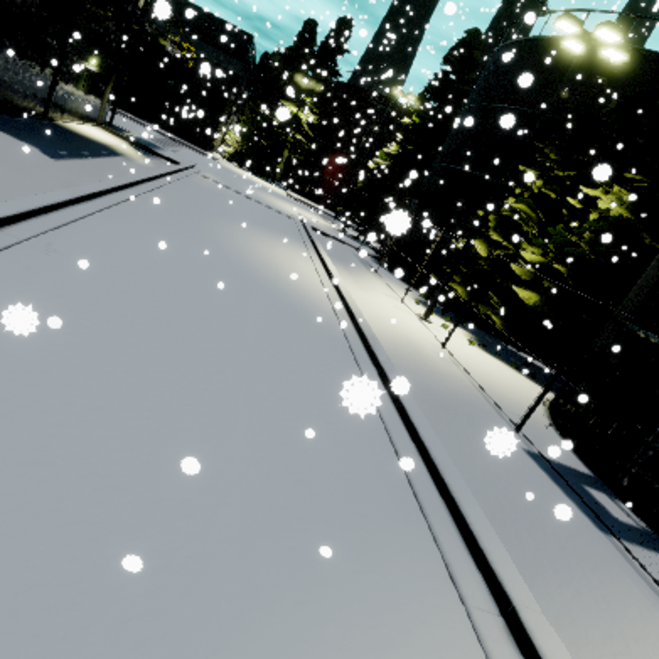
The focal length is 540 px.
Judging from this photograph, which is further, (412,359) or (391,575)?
(412,359)

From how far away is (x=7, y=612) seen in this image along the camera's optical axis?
2881 millimetres

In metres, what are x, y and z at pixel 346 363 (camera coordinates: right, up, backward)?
(0.30, -0.72, -11.08)

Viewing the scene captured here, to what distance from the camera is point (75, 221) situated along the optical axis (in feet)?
36.1

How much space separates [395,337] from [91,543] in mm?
12658

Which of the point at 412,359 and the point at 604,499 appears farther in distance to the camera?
the point at 412,359

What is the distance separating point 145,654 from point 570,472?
10.0 m

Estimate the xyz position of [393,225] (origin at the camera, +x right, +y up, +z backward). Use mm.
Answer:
(267, 449, -2460)

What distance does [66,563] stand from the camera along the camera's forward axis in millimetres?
3392

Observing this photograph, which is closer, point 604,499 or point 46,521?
point 46,521

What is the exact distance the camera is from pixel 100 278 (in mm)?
8665

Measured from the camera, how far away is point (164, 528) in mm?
4183

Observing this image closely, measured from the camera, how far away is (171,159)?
30.7m

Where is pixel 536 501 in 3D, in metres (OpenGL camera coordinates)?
(3.31, -2.82, -9.02)

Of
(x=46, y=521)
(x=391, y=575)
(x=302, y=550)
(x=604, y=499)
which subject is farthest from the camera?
(x=604, y=499)

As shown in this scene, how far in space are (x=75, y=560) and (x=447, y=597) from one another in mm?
3611

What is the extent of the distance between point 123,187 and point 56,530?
1465 cm

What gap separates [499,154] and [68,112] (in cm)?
2016

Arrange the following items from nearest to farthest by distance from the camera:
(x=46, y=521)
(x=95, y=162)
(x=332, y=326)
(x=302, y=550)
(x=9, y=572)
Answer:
(x=9, y=572), (x=46, y=521), (x=302, y=550), (x=332, y=326), (x=95, y=162)

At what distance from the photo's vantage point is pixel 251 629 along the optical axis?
3.71 meters

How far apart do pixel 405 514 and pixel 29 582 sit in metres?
4.37

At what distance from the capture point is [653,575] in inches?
325

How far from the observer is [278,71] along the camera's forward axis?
56989mm
